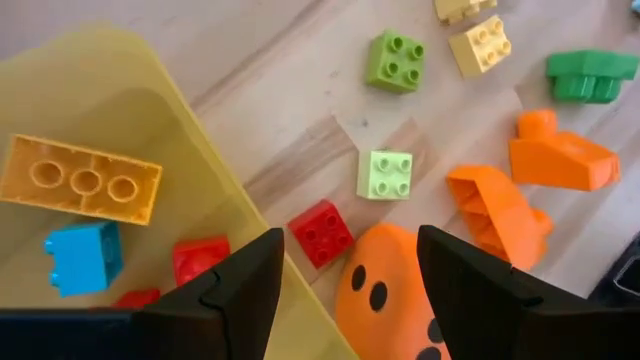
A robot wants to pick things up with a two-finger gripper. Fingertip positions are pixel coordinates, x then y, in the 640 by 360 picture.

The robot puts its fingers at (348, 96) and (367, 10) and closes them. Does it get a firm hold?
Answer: No

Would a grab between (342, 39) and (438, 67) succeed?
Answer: Yes

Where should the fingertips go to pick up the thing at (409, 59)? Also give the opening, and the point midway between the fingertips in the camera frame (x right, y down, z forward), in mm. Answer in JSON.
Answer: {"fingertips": [[356, 53], [423, 78]], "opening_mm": 55, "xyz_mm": [47, -82, 224]}

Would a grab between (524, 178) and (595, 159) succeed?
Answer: Yes

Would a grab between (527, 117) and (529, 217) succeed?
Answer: No

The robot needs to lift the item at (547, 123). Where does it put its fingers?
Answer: [[556, 107], [563, 208]]

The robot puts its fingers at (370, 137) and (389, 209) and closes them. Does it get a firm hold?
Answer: No

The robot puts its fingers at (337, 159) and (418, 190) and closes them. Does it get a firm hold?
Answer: Yes

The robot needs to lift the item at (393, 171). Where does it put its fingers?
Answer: [[345, 171], [412, 176]]

